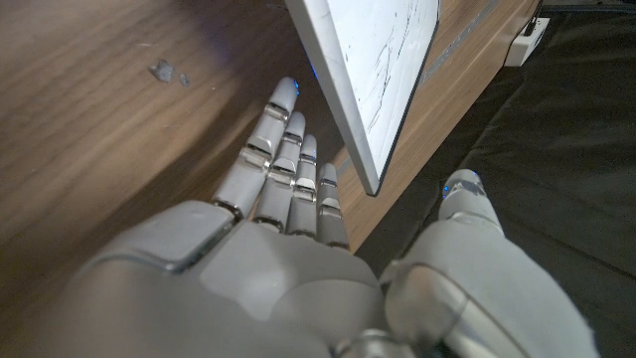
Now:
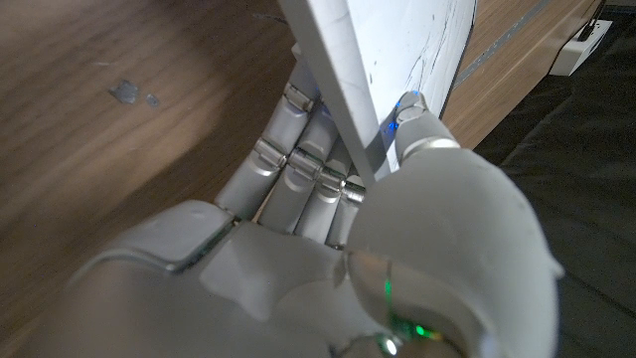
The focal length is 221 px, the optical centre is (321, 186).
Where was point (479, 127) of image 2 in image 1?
[451, 115]
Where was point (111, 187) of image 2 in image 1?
[146, 163]
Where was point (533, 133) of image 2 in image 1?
[497, 117]
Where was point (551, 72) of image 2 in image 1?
[505, 63]
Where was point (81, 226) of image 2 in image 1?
[118, 202]
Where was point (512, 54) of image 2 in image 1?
[473, 47]
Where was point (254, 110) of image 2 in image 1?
[267, 92]
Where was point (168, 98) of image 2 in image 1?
[197, 78]
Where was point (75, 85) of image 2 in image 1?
[122, 63]
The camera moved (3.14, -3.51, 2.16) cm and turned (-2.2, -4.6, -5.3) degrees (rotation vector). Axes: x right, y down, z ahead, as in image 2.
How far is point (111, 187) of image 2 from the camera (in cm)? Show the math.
Same point in image 1: (146, 163)
Lens distortion: small
Corrected for the turn = (146, 163) rotated by (2.2, 4.6, 5.3) degrees = (175, 141)
Disparity in x = 175 - 111 = 64 px
Pixels from centre = 175 - 321 = -146 px
Depth = (focal length * move right - pixels from centre * move ahead) / disparity = (221 * 3.14 - (-146) * 2.16) / 64 = (693.94 - (-315.36)) / 64 = 1009.3 / 64 = 15.8 cm
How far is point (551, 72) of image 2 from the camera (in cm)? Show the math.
Same point in image 1: (505, 63)
Lens distortion: small, but non-square pixels can throw off triangulation
Depth by eye: about 70.3 cm
